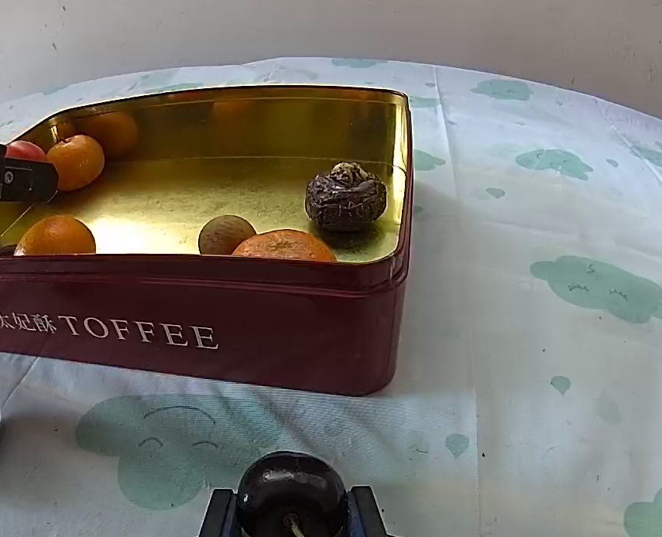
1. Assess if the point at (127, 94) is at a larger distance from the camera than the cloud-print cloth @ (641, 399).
Yes.
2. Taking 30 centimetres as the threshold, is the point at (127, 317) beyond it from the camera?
No.
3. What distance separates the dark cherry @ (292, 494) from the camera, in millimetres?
Around 101 millimetres.
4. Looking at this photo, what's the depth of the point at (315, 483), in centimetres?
10.3 centimetres, roughly.
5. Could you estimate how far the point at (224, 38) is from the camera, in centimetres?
Somewhere near 63.1 centimetres.
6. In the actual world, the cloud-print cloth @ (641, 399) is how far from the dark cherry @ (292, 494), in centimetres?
They're about 13.6 centimetres apart.
